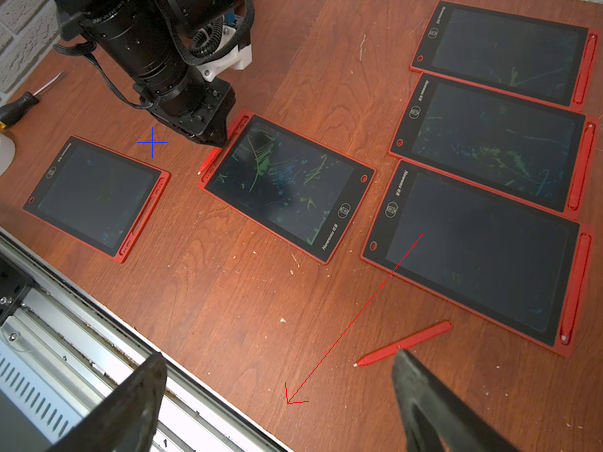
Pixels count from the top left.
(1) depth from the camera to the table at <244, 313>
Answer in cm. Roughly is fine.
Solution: 31
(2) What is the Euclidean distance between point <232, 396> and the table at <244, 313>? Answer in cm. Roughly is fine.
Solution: 9
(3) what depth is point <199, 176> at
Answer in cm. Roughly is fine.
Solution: 37
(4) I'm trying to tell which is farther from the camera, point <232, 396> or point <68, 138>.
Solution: point <68, 138>
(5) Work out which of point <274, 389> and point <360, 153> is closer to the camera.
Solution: point <274, 389>
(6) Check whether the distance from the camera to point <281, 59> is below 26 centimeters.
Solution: no
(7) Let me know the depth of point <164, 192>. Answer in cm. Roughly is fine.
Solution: 36
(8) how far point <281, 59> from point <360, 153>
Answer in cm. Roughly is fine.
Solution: 21
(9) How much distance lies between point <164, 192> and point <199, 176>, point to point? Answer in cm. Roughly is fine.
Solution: 6
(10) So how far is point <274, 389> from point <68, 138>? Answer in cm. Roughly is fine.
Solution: 50
